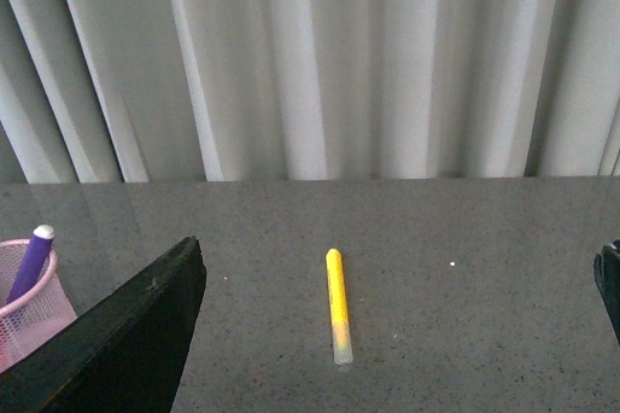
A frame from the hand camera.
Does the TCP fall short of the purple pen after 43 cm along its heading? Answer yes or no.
no
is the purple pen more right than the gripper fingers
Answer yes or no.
no
